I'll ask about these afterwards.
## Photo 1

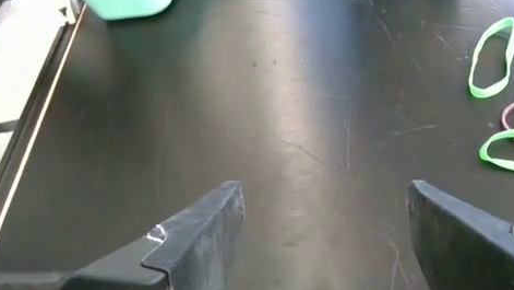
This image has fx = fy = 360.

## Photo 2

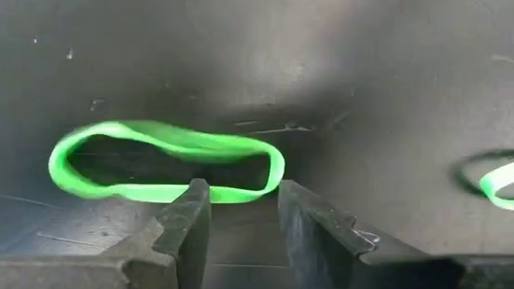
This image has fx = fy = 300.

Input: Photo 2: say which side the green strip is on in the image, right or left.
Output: right
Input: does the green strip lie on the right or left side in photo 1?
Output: right
